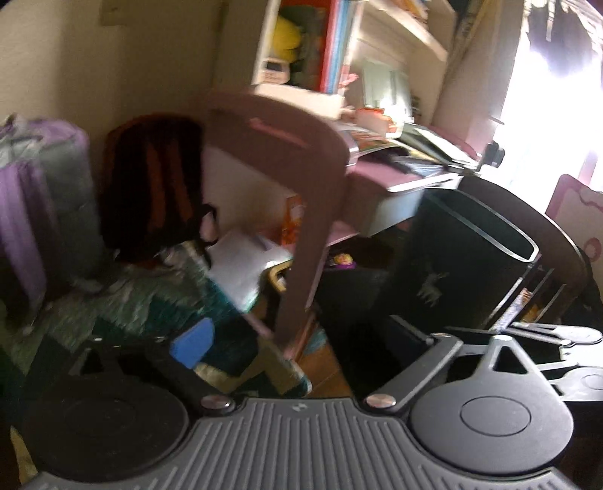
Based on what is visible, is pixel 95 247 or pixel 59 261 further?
pixel 95 247

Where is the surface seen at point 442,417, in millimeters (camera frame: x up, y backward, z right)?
(-38, -49, 33)

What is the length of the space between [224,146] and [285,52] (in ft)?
0.964

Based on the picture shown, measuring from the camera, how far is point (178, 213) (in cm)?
68.1

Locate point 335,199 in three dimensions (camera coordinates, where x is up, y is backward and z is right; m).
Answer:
(0.079, -0.455, 0.060)

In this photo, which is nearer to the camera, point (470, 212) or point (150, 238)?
point (470, 212)

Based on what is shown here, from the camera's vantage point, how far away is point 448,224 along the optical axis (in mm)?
376

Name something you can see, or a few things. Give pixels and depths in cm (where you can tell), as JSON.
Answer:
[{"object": "dark wooden chair", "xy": [565, 264]}, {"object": "orange box", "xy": [296, 218]}, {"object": "pink desk", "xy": [392, 176], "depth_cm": 45.6}, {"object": "dark green trash bin", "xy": [456, 259], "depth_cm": 37.4}, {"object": "teal zigzag rug", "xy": [150, 301], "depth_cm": 57.7}]

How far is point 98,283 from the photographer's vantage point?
1.789ft

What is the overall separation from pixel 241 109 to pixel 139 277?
1.535ft

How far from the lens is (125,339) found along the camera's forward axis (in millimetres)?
479

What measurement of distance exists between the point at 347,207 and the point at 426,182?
7.42 inches

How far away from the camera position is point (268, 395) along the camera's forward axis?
0.645m

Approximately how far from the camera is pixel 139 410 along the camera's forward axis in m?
0.050

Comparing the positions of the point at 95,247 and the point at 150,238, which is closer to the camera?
the point at 95,247

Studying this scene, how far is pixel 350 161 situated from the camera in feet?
1.359

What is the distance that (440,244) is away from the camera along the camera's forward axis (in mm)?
394

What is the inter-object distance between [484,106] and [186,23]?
55.65 inches
